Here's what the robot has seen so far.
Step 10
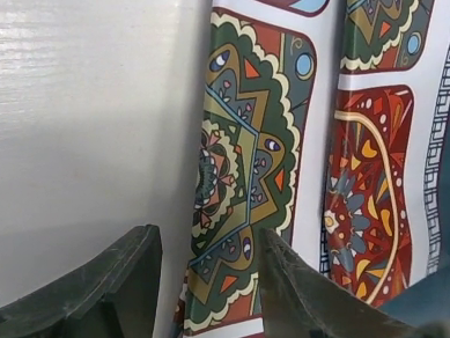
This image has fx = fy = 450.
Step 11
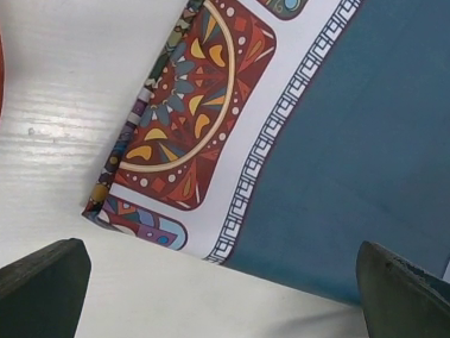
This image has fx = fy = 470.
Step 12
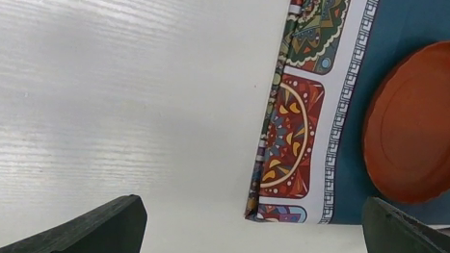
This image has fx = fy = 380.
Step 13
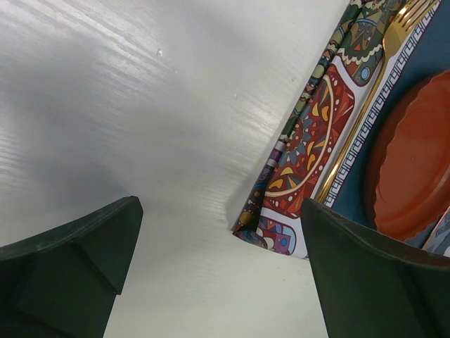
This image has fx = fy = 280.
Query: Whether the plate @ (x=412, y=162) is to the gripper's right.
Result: yep
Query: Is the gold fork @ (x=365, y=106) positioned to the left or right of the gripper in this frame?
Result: right
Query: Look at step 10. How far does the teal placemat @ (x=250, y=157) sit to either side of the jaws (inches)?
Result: 0.6 right
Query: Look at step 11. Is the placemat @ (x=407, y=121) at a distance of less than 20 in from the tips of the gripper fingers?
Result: yep
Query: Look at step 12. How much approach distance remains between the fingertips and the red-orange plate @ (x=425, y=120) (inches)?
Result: 8.4
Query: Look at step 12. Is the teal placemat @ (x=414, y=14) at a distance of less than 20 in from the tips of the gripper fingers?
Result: yep
